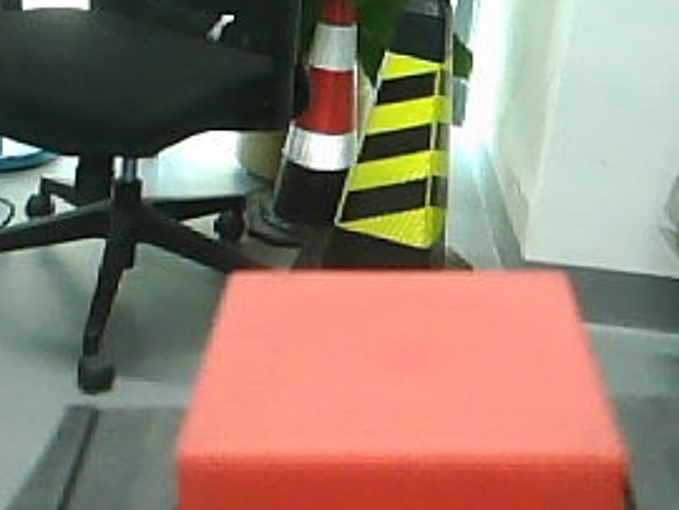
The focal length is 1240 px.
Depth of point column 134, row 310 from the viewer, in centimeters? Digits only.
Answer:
216.9
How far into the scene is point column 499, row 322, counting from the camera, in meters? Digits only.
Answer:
0.097
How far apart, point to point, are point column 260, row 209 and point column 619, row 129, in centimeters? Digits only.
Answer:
78.4
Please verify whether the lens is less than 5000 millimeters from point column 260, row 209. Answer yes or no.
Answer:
yes
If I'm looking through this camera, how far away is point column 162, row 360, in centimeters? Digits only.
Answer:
203.2
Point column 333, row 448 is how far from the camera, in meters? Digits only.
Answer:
0.083
